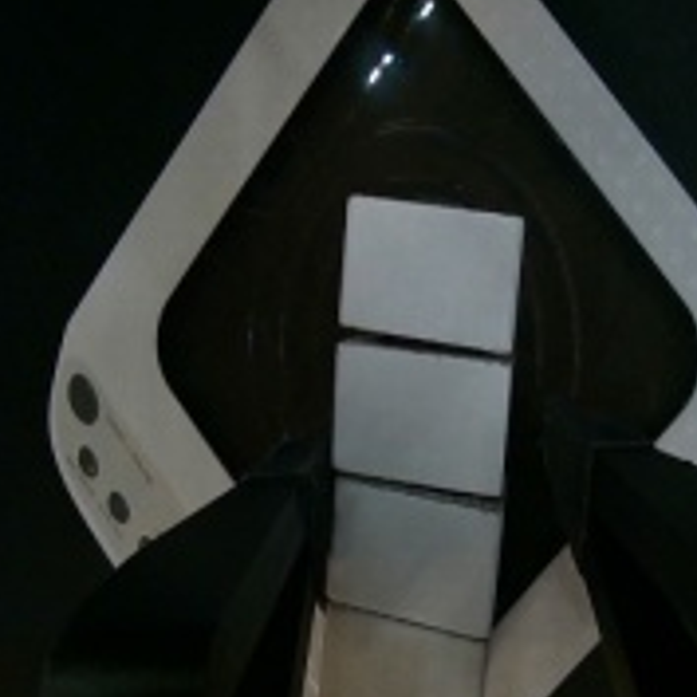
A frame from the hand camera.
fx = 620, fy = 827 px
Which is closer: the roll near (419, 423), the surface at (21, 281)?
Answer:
the roll near (419, 423)
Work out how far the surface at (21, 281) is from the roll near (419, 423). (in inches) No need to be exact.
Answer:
~7 in
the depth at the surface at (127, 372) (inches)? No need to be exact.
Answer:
~8 in
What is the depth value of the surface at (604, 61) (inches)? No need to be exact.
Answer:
~7 in
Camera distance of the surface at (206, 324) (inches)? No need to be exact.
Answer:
~8 in
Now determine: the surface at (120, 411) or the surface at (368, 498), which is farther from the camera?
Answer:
the surface at (120, 411)
